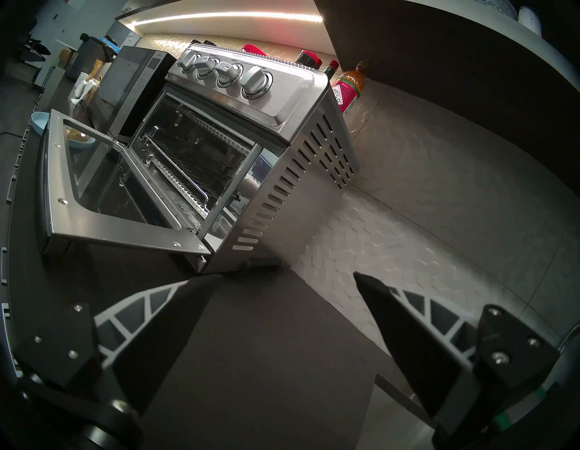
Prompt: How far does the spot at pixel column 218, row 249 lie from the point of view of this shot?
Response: 30.3 centimeters

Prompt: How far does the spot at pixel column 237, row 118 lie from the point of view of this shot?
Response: 32.8 centimeters

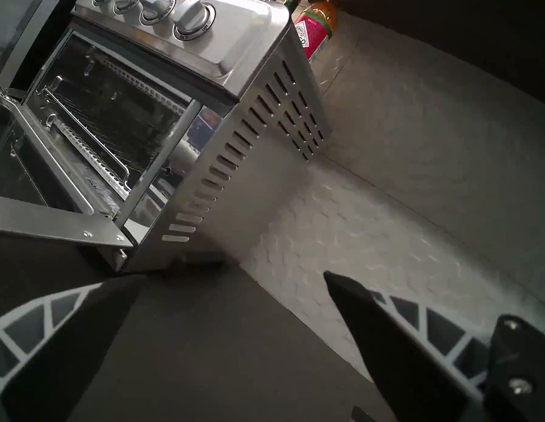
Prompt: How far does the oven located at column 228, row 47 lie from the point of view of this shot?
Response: 27.3 centimeters

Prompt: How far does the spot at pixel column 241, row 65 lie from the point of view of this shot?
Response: 27.3 centimeters

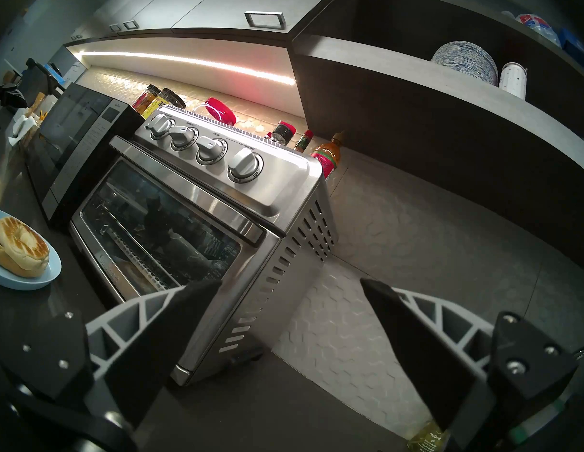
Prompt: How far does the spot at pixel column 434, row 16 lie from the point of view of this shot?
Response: 51.3 centimeters

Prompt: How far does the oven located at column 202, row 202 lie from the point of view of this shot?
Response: 27.3 centimeters

